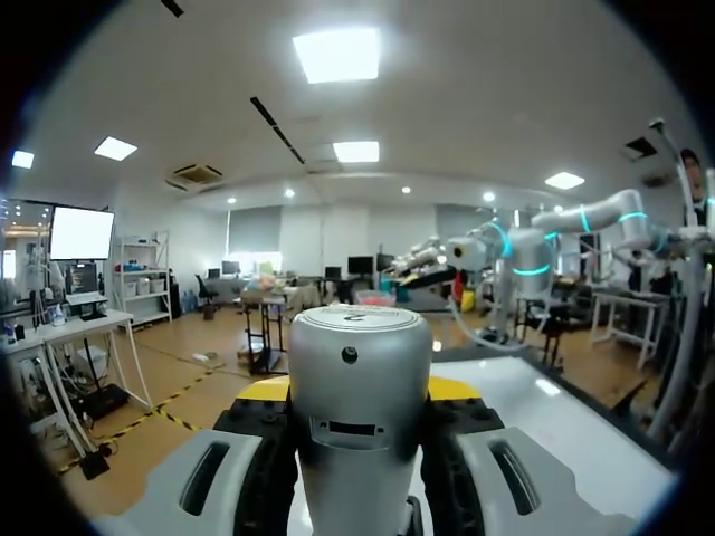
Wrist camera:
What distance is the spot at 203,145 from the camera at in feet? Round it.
7 feet.

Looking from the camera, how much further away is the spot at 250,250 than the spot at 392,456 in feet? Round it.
15 feet.

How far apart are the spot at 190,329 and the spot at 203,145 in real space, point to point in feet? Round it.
9 feet.

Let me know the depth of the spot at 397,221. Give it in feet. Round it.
15 feet.

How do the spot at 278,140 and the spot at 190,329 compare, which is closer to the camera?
The spot at 278,140.

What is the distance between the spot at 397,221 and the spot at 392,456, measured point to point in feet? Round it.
16 feet.

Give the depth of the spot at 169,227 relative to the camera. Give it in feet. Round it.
11 feet.

